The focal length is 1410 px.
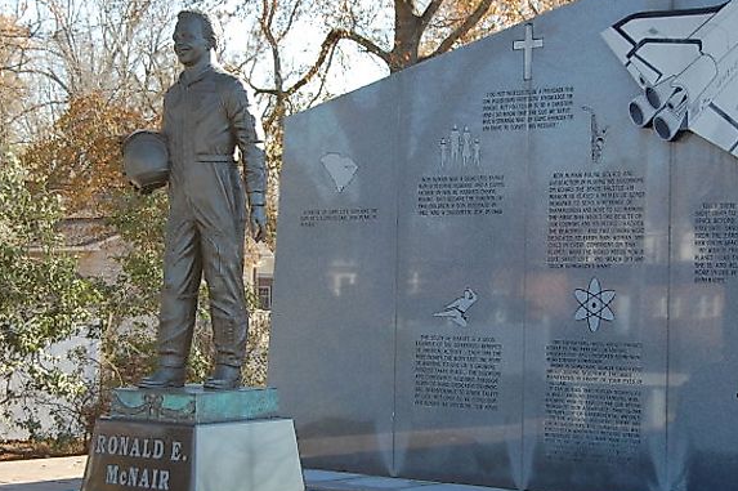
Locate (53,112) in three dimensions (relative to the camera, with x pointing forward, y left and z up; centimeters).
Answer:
(3126, 698, 293)

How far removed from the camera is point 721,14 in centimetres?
967

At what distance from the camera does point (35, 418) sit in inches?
592

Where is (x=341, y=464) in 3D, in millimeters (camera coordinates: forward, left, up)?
(11594, 222, -1802)

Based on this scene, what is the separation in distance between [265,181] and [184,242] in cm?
63

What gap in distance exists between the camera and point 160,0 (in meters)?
20.8

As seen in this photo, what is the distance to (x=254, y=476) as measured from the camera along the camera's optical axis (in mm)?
7913

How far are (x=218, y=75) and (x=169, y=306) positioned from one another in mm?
1407

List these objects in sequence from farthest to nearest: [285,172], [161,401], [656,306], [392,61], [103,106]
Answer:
[103,106] → [392,61] → [285,172] → [656,306] → [161,401]

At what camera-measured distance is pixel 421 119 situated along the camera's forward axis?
11.4 metres

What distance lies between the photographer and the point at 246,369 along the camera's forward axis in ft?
54.3

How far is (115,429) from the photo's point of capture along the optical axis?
8128mm

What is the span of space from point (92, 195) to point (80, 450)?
24.3 ft

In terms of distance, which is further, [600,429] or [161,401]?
[600,429]

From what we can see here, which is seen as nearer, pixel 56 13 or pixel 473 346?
pixel 473 346

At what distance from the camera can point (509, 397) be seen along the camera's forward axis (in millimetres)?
10570

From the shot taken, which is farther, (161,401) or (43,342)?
(43,342)

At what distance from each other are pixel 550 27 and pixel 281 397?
3.88 meters

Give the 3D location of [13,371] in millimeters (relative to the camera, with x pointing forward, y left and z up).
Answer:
(14478, 3640, -1293)

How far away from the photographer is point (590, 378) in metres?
10.1

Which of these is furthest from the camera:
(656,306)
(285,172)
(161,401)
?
(285,172)

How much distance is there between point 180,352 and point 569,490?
10.9 ft

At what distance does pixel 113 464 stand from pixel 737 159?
4.61m
